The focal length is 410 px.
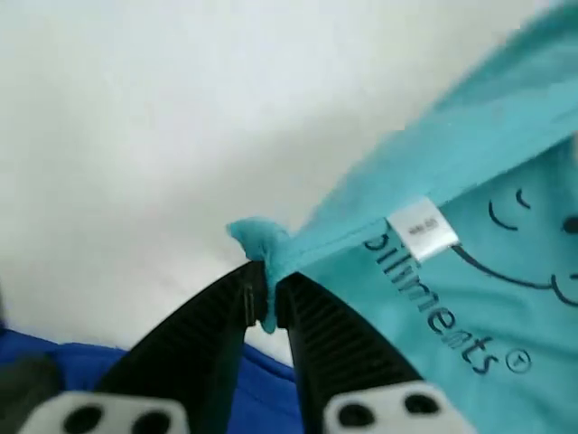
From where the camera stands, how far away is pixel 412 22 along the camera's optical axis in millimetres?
207

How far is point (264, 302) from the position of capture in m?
0.129

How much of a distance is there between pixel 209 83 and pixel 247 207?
0.238ft

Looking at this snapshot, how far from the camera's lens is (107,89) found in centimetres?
24.1

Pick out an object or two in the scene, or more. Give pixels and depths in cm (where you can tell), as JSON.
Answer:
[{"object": "blue garment", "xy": [83, 365], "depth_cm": 23.6}, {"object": "white sewn tag", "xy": [420, 231]}, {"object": "teal shirt", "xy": [491, 144]}]

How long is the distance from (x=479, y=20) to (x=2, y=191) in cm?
29.2

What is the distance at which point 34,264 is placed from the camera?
10.10 inches

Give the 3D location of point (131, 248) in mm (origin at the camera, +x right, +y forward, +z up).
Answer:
(-93, 243, -19)

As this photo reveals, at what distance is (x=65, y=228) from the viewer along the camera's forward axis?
251 mm

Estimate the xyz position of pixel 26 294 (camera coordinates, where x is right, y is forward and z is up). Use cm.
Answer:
(-16.6, 25.9, -4.9)

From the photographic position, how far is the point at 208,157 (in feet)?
0.757

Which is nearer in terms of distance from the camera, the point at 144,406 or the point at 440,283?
the point at 144,406

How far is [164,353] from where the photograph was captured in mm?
91

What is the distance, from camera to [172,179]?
0.773ft

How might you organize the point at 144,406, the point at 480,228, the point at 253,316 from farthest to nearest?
the point at 480,228
the point at 253,316
the point at 144,406

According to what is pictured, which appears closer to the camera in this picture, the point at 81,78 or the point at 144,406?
the point at 144,406

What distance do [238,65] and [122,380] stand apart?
184 mm

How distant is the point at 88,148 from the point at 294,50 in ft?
0.442
